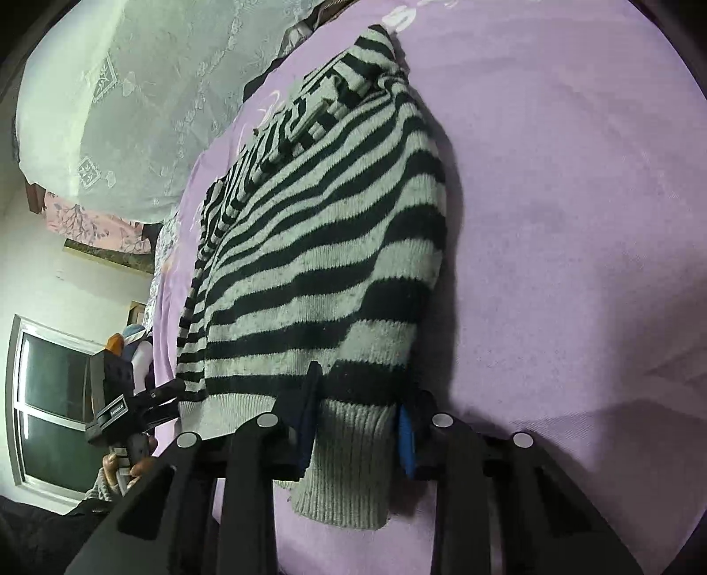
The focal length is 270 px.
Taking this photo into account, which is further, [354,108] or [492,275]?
[354,108]

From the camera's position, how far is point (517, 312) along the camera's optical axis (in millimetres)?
77

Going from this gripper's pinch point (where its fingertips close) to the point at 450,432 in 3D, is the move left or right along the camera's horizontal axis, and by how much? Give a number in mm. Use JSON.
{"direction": "right", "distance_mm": 27}

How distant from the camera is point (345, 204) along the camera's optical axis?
15.0 cm

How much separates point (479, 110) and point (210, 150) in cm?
81.3

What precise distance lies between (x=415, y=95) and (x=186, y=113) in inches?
34.39

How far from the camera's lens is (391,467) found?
0.09m

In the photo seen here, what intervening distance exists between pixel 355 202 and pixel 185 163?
1003mm

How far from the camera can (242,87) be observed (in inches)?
22.48

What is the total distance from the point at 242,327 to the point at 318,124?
181 mm

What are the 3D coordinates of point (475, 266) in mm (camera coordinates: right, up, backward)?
(43, 12, -90)

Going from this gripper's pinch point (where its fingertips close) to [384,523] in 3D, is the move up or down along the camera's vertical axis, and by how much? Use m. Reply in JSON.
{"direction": "down", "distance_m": 0.049}

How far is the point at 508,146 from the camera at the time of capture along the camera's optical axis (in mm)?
87

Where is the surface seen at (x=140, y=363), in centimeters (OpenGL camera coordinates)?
(-49.7, -14.5, -47.3)

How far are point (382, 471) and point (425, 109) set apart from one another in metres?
0.18

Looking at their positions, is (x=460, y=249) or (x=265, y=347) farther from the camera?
(x=265, y=347)

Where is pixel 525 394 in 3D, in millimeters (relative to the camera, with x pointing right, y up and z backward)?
(53, -29, -69)

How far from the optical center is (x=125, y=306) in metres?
1.38

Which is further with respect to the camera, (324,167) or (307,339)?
(324,167)

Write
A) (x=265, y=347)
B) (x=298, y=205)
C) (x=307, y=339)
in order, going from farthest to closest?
1. (x=298, y=205)
2. (x=265, y=347)
3. (x=307, y=339)

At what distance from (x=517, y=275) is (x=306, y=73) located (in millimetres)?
458

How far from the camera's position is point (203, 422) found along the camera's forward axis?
0.21 m

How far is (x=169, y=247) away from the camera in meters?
0.86

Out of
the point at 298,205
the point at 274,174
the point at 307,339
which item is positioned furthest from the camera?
the point at 274,174

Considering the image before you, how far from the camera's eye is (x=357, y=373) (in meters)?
0.09

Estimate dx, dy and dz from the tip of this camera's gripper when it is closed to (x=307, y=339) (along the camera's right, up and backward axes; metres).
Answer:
(-0.026, 0.016, -0.010)

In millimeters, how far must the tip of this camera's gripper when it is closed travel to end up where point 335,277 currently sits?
50
